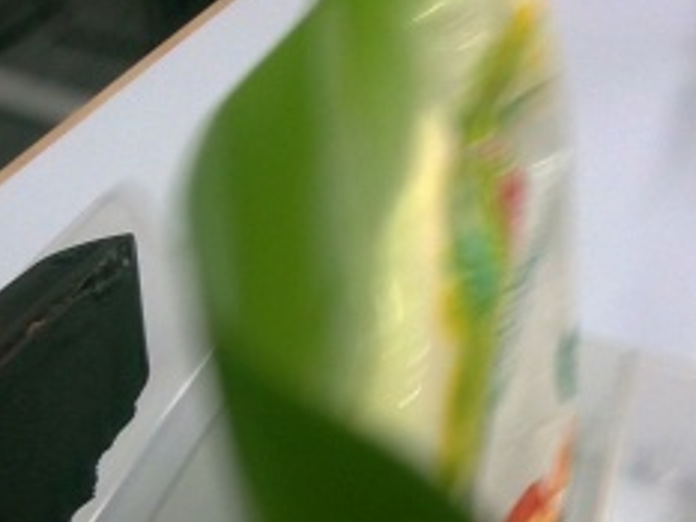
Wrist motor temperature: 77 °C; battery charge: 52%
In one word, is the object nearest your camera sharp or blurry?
Blurry
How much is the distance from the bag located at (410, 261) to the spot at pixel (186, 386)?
21.2 cm
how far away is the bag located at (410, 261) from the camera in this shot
7.9 cm
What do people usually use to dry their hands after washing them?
A towel
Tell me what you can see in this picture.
A blurry green and pale plastic package with colourful markings is close to the camera, with a dark object to its left and a white surface behind.
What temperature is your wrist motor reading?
77 °C
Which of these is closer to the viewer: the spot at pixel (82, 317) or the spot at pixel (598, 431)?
the spot at pixel (82, 317)
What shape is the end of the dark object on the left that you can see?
Angular, with a pointed corner
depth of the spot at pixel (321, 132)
8.6 cm
